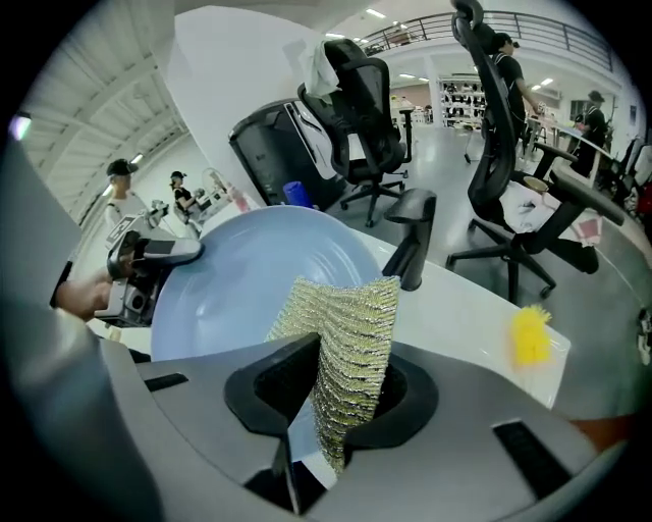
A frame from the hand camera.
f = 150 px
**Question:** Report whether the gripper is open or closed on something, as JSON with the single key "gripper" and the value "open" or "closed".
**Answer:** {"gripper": "closed"}

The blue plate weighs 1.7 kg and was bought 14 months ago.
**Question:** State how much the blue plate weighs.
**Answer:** The blue plate weighs 1.7 kg.

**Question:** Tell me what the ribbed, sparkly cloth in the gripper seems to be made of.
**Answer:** It seems to be made of woven yellowish and silvery metallic-looking threads.

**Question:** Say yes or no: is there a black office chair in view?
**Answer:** Yes, there is a black office chair in view.

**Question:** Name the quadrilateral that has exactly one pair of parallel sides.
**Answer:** A quadrilateral with exactly one pair of parallel sides is a trapezoid, also called a trapezium in British English.

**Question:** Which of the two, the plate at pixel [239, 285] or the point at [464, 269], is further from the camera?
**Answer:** point at [464, 269]

